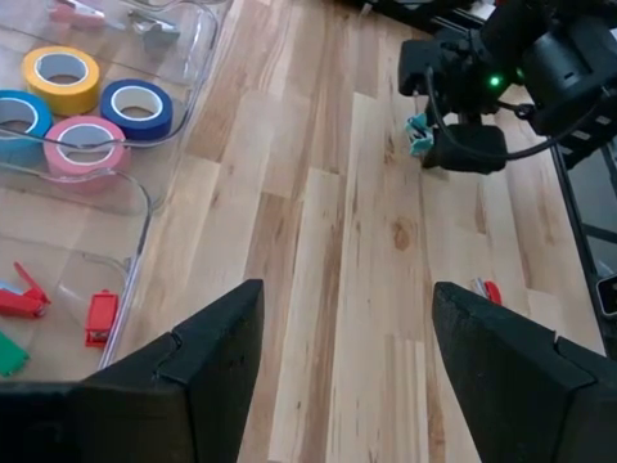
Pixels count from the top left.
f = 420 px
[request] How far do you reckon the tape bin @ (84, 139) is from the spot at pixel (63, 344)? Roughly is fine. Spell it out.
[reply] one hundred seventy millimetres
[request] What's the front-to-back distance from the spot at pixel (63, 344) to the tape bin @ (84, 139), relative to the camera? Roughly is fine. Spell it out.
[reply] sixty millimetres
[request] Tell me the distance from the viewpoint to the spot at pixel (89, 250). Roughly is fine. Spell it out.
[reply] three hundred thirty-five millimetres
